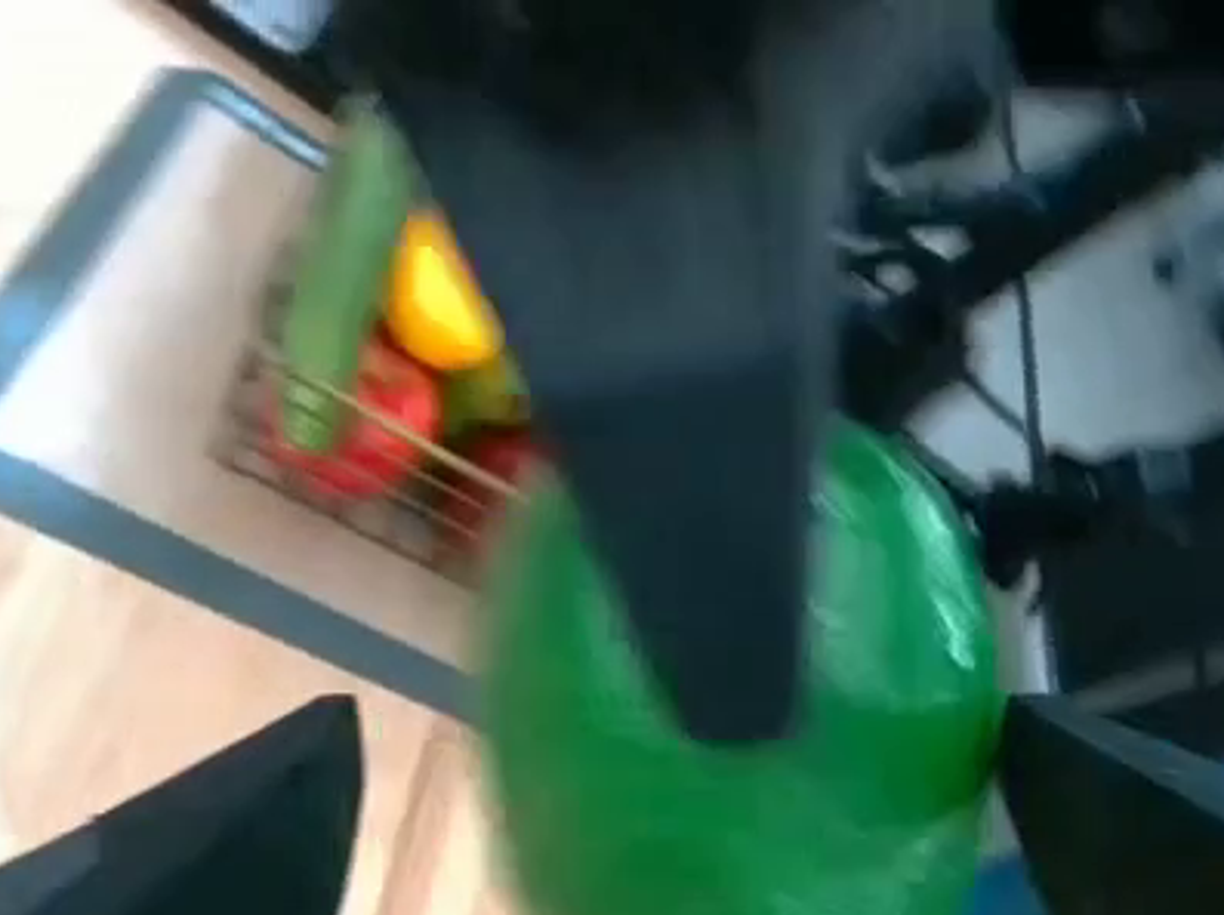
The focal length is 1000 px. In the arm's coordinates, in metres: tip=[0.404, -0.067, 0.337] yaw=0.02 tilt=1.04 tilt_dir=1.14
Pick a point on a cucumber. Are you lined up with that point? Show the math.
Cucumber: pixel (371, 183)
Spot straight below the gripper: (680, 737)
Gap right in the image ~ 0.019 m (measured parallel to the ground, though from here the point appears left of the landing spot)
Gap up in the image ~ 0.303 m
Image right, in the arm's axes = (cos(yaw), sin(yaw)) = (cos(0.02), sin(0.02)) = (1.000, 0.020)
Image up, in the arm's axes = (-sin(yaw), cos(yaw)) = (-0.020, 1.000)
Move = gap right * image right + gap up * image up = 0.019 * (1.000, 0.020) + 0.303 * (-0.020, 1.000) = (0.013, 0.303) m
New position = tip + move = (0.404, -0.067) + (0.013, 0.303) = (0.417, 0.236) m
Length of the move = sqrt(0.013**2 + 0.303**2) = 0.303 m
Lined up (within 0.02 m)? 0.303 >= 0.02, so no
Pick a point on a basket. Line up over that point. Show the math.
Basket: pixel (427, 519)
Spot straight below the gripper: (680, 737)
Gap right in the image ~ 0.120 m (measured parallel to the ground, though from here the point appears left of the landing spot)
Gap up in the image ~ 0.244 m
Image right, in the arm's axes = (cos(yaw), sin(yaw)) = (cos(0.02), sin(0.02)) = (1.000, 0.020)
Image up, in the arm's axes = (-sin(yaw), cos(yaw)) = (-0.020, 1.000)
Move = gap right * image right + gap up * image up = 0.120 * (1.000, 0.020) + 0.244 * (-0.020, 1.000) = (0.115, 0.246) m
New position = tip + move = (0.404, -0.067) + (0.115, 0.246) = (0.519, 0.179) m
Length of the move = sqrt(0.115**2 + 0.246**2) = 0.272 m
Already lined up (within 0.02 m)? 0.272 >= 0.02, so no
